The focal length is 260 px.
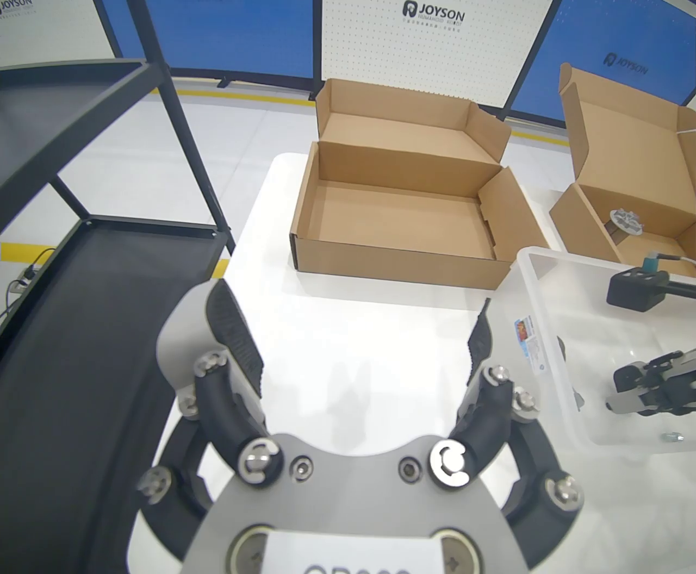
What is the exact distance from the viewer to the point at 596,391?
29.2 cm

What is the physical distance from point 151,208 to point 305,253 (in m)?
1.22

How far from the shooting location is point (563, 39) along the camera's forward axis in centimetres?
141.5

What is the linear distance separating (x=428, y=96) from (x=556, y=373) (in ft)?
1.81

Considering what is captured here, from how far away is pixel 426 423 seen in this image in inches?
10.01

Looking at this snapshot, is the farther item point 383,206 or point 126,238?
point 126,238

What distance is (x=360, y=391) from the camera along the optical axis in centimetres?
26.6

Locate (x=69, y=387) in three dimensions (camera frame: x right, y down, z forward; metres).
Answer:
(-0.447, 0.161, 0.393)

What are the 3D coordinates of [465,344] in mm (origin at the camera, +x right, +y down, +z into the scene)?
(146, 66, 305)

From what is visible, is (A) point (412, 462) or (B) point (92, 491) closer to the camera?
(A) point (412, 462)

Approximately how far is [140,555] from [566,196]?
694mm

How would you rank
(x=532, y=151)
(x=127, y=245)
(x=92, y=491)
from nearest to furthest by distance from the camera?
1. (x=92, y=491)
2. (x=127, y=245)
3. (x=532, y=151)

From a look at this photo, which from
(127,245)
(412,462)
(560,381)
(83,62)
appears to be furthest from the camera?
(127,245)

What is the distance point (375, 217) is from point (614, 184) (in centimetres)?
43.9

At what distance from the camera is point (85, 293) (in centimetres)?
51.1

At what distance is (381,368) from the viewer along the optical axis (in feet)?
0.92

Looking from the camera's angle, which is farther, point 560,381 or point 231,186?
point 231,186

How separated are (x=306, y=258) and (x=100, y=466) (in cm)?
40.2

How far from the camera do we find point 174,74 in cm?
167.1

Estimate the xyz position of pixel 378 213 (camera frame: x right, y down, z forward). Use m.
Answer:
(0.059, -0.121, 0.419)

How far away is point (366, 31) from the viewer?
54.79 inches

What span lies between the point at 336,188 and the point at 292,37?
1.72 meters

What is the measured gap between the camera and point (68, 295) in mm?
503
